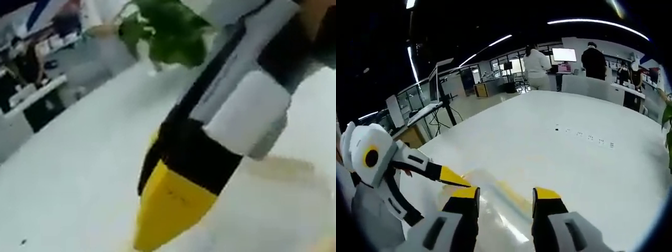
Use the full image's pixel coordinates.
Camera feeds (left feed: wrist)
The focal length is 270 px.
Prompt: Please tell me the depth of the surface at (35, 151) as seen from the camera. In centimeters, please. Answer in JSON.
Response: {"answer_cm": 74.0}

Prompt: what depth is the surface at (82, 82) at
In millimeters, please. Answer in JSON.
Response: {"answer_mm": 1757}

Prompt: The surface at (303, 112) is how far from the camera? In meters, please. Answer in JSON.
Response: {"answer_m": 0.359}

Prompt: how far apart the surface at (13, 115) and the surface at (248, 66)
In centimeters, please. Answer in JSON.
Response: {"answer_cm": 239.5}

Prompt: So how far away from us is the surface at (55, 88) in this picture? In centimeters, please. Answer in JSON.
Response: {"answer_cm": 253.8}

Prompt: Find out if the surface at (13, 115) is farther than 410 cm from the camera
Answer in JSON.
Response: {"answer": false}

